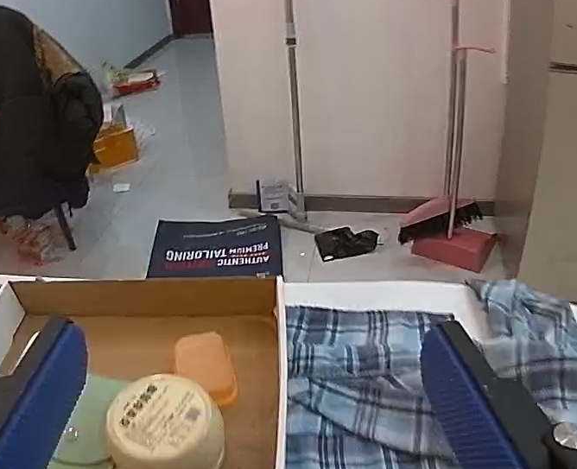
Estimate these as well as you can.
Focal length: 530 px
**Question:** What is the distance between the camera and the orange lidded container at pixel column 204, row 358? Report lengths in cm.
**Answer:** I'd estimate 36.9 centimeters.

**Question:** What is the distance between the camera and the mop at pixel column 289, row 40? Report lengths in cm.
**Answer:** I'd estimate 154.3 centimeters.

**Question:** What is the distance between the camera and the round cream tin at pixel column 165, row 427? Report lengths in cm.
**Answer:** I'd estimate 29.2 centimeters.

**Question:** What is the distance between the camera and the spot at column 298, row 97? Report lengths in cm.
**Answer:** I'd estimate 163.5 centimeters.

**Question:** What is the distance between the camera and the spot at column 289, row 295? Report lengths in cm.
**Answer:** I'd estimate 46.8 centimeters.

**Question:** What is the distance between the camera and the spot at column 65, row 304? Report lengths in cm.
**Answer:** I'd estimate 42.3 centimeters.

